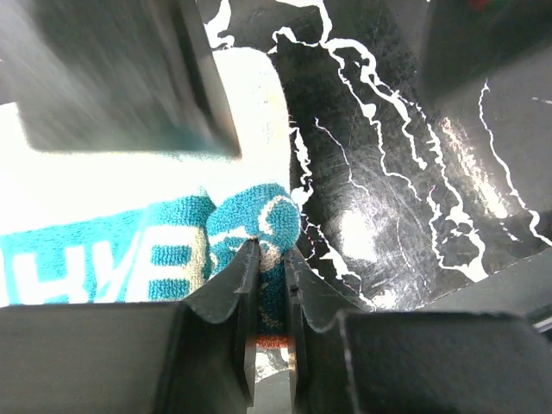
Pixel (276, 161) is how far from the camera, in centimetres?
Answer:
13.9
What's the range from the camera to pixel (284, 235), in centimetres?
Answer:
13.1
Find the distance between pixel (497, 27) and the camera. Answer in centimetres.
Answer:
16.4
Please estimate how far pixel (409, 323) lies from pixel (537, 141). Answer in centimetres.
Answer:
18.0
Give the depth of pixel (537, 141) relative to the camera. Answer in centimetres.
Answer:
16.4
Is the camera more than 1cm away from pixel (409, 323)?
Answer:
yes
